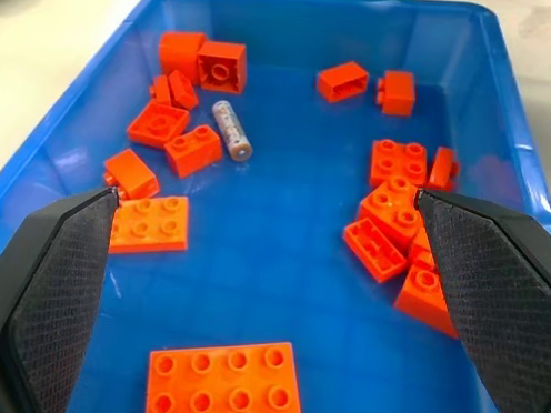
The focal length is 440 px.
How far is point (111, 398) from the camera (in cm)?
18.6
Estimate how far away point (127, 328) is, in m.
0.21
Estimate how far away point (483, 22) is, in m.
0.26
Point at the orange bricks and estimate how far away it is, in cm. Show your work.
Pixel: (222, 384)
Endpoints: (146, 391), (298, 383)
Size in the image = √((298 − 146)² + (391 − 383)²) = 152 px
Actual size ≈ 6.1 cm
Distance = focal length × actual size ÷ size in the image = 440 × 6.1 ÷ 152 = 17.7 cm
